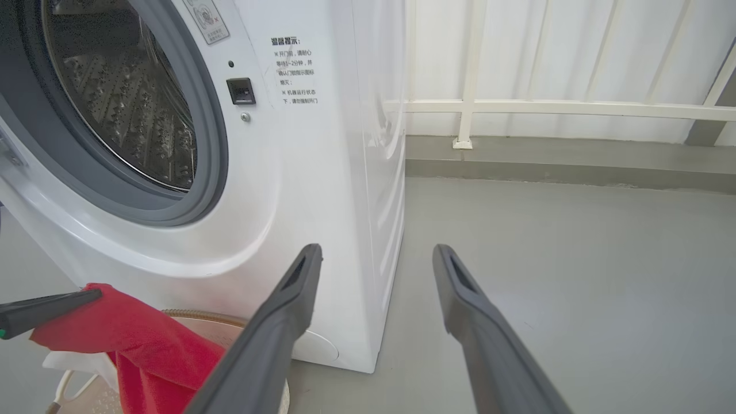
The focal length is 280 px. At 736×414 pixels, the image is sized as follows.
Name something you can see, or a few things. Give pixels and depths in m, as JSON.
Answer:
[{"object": "white railing", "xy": [546, 107], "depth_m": 0.979}]

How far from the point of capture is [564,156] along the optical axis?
1.002 metres

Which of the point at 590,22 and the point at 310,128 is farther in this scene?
the point at 590,22

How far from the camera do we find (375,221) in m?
0.375

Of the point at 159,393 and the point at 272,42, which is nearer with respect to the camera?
the point at 272,42

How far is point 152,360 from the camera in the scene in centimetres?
31.0

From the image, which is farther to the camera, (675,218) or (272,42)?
(675,218)

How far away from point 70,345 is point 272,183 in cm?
25.2

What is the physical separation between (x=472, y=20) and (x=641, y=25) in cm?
54.5

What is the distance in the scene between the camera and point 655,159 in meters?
0.941

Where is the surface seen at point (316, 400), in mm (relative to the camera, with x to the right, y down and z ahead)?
(-87, 288, 473)

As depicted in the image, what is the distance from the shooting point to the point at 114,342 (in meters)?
0.285

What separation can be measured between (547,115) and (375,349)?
1117mm

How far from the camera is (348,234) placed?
29.7 centimetres

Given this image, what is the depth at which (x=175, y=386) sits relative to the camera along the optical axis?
0.335 m

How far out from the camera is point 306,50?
7.90 inches

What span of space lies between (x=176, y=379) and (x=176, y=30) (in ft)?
1.190

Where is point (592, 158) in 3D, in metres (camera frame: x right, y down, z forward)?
(0.797, -0.255, 0.973)
